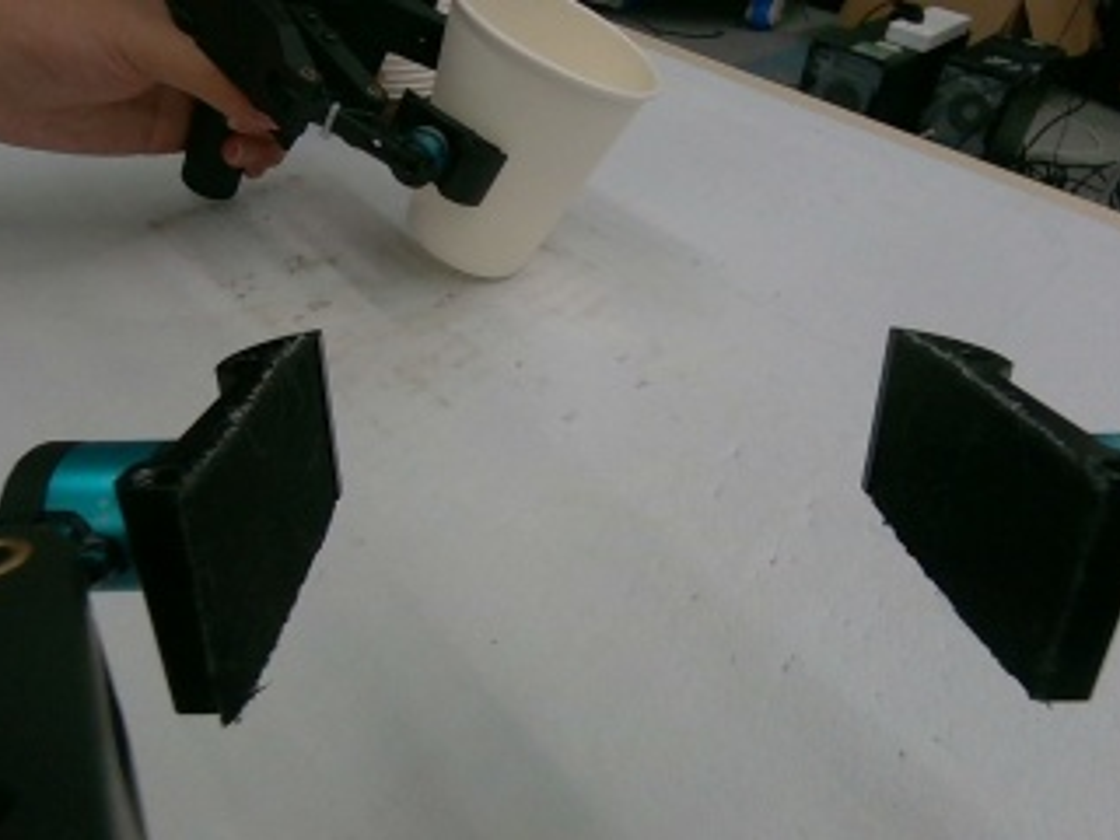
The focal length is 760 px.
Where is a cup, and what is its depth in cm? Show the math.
Position in the image: (544, 78)
Endpoints: (439, 78), (582, 184)
Span in pixels = sqrt((582 - 439)^2 + (184 - 78)^2) = 178 px
Real span: about 6.2 cm
Distance from the camera = focal length * real span / span in pixels = 760 * 6.2 / 178 = 26.5 cm
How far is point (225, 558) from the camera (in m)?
0.08
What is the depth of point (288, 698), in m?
0.18
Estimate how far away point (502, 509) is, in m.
0.23
